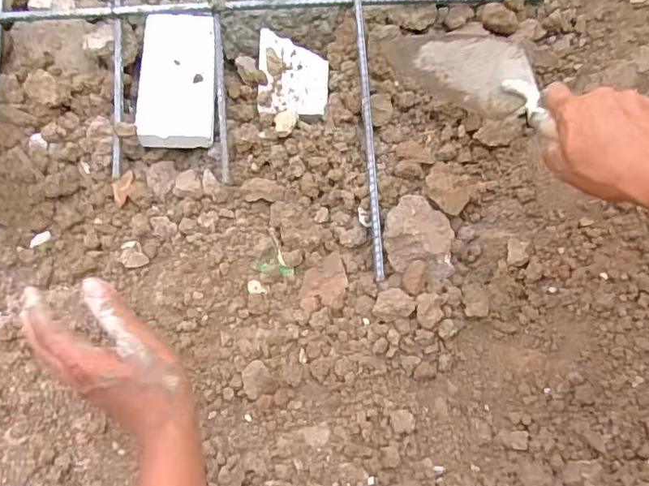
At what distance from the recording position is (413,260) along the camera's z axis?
59.6cm

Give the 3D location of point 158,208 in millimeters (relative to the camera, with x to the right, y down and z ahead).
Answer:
(-226, -47, 700)

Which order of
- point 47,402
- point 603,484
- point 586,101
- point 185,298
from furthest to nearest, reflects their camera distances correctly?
point 185,298 → point 47,402 → point 603,484 → point 586,101

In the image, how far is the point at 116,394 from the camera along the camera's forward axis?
14.83 inches

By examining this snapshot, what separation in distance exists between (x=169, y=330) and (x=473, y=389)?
365 millimetres

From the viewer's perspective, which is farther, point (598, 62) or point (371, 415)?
point (598, 62)

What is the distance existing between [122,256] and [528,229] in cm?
52.1

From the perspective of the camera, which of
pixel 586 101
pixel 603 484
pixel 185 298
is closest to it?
pixel 586 101

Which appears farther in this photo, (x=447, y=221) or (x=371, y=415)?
(x=447, y=221)

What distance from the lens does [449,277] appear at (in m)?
0.603

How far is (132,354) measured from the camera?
37.9cm

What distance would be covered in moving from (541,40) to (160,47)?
52.5 centimetres

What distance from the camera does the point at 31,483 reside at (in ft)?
1.802

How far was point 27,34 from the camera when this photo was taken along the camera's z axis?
0.722m

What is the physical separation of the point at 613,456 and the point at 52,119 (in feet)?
2.611

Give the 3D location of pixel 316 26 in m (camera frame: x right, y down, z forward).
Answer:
(-0.011, -0.316, 0.743)

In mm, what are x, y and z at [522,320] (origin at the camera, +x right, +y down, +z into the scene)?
(231, 91, 594)

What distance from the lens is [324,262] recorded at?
657 millimetres

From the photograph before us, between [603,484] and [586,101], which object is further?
[603,484]

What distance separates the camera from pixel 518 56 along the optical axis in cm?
48.7

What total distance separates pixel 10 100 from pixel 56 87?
0.204 ft

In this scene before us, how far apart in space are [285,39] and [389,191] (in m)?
0.261

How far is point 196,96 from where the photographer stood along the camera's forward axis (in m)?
0.686
